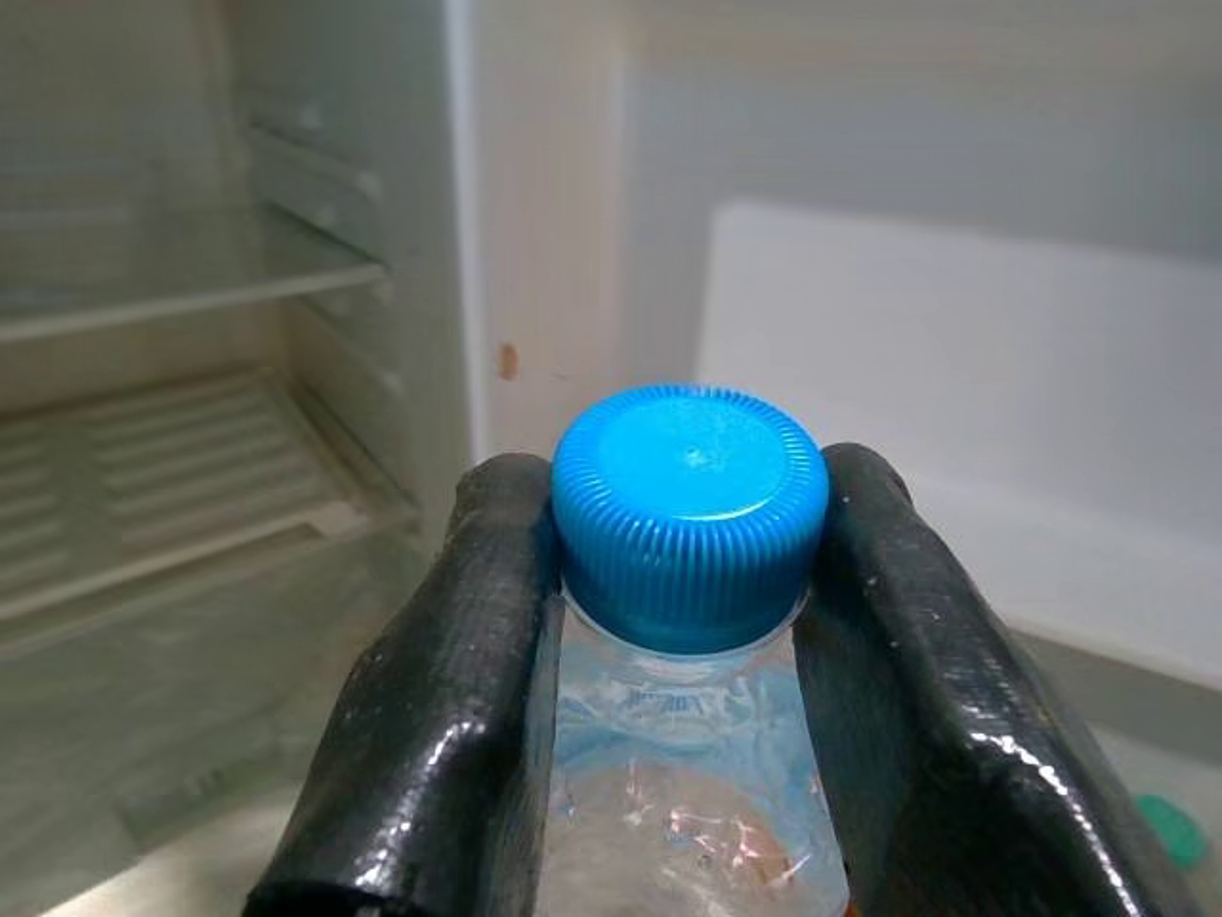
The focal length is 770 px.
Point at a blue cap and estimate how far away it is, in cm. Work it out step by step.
Position in the image: (690, 488)
Edges: (556, 519), (821, 519)
Span in the image = 821 - 556 = 265 px
Physical span ≈ 2.8 cm
Depth = focal length × physical span / span in the image = 770 × 2.8 / 265 = 8.1 cm
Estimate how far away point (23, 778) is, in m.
0.48
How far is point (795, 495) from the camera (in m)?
0.08
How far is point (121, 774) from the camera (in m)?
0.52
